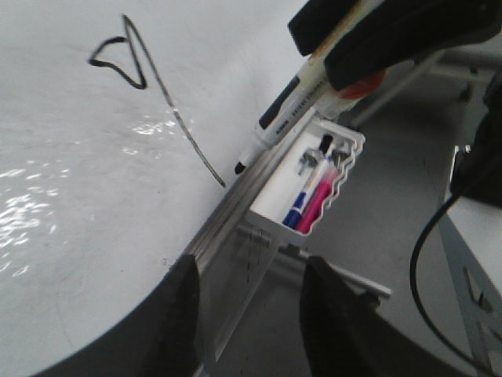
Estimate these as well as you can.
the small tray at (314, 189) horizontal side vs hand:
Right
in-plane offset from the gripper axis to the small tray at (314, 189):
Right: 8.8 cm and down: 12.4 cm
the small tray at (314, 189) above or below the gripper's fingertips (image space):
Above
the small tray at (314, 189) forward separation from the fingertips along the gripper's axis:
36.3 cm
